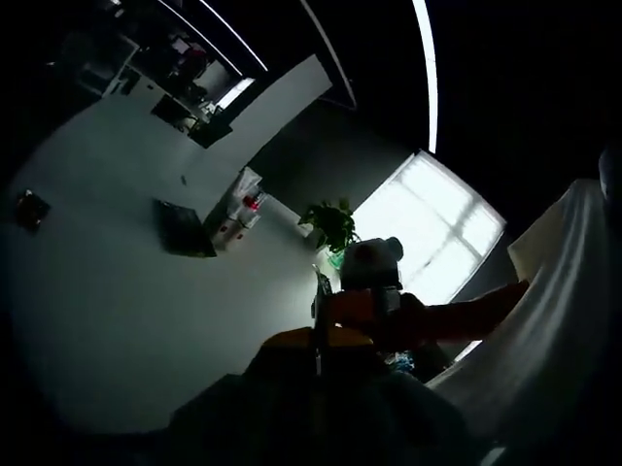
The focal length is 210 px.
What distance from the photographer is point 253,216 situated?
443 millimetres

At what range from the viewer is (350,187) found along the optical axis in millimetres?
2884

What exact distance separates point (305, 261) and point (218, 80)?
17.846ft

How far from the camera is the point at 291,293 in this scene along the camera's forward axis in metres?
0.56

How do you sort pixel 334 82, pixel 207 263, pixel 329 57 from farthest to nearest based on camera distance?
pixel 334 82
pixel 329 57
pixel 207 263

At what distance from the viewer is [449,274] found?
2.10 metres

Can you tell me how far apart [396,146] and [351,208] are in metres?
1.27

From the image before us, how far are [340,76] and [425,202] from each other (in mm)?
2353

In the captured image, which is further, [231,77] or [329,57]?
[231,77]

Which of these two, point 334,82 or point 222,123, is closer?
point 222,123

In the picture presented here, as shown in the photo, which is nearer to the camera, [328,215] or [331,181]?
[328,215]

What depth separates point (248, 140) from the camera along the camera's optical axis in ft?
8.86

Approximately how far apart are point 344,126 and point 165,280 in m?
3.60

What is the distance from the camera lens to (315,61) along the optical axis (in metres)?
2.28

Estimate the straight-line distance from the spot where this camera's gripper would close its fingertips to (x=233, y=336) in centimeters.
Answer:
22.5

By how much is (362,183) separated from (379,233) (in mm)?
785

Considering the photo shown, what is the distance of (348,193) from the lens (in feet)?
9.43

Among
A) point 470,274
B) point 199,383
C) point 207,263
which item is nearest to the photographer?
point 199,383

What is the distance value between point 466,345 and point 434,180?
7.455 ft

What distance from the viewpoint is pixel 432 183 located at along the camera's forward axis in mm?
2507

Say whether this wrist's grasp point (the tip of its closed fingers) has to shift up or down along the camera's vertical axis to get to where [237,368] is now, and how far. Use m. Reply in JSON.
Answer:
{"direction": "down", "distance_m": 0.140}

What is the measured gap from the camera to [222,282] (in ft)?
1.17

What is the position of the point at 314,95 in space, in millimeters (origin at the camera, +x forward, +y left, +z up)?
(2761, 9, 2214)

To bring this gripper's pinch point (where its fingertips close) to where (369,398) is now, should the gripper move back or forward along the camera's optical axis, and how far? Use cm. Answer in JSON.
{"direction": "back", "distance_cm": 7.5}

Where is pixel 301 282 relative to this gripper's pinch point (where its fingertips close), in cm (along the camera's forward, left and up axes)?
(56.2, 4.3, -11.9)

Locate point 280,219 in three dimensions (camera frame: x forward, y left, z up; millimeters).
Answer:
(1164, 198, 77)

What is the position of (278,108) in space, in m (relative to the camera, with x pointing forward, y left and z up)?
(2.597, 0.540, 1.852)
